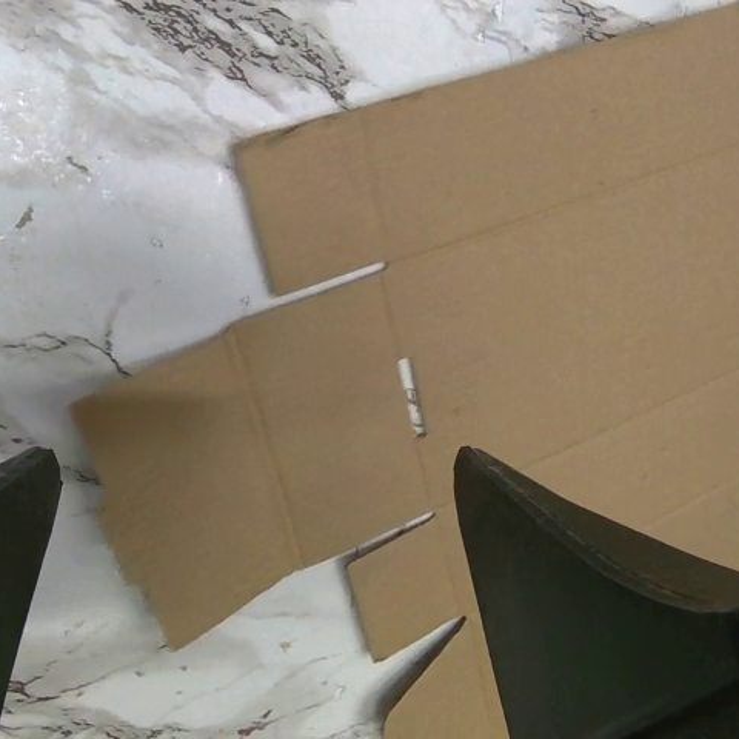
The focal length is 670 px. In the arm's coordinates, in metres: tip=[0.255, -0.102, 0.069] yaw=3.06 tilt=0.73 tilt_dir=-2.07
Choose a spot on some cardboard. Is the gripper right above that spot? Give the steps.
Cardboard: at (622, 231)
Spot straight below the gripper: (196, 401)
Gap right in the image ~ 0.156 m
Gap up in the image ~ 0.050 m
Image right, in the arm's axes = (cos(yaw), sin(yaw)) = (cos(3.06), sin(3.06)) = (-0.997, 0.082)
Image up, in the arm's axes = (-sin(yaw), cos(yaw)) = (-0.082, -0.997)
Move = gap right * image right + gap up * image up = 0.156 * (-0.997, 0.082) + 0.050 * (-0.082, -0.997) = (-0.160, -0.037) m
Goal = tip + move = (0.255, -0.102) + (-0.160, -0.037) = (0.095, -0.139) m
Length of the move = sqrt((-0.160)**2 + (-0.037)**2) = 0.164 m
Lined up (within 0.02 m)? 0.164 >= 0.02, so no
